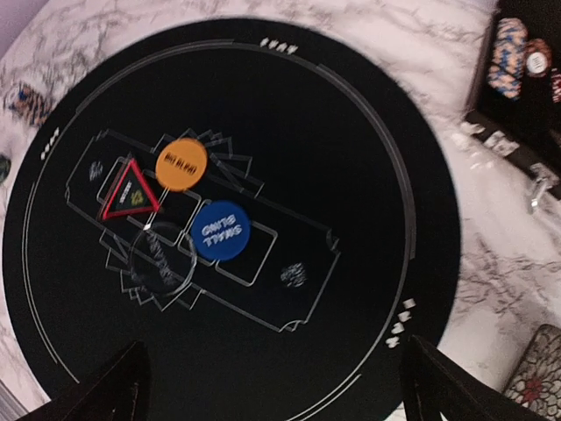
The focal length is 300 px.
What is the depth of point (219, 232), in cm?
23.9
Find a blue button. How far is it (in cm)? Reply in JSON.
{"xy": [221, 228], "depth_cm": 24.0}
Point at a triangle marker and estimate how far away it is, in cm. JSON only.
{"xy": [131, 196], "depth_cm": 25.6}
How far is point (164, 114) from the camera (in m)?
0.278
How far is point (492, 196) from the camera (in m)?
0.229
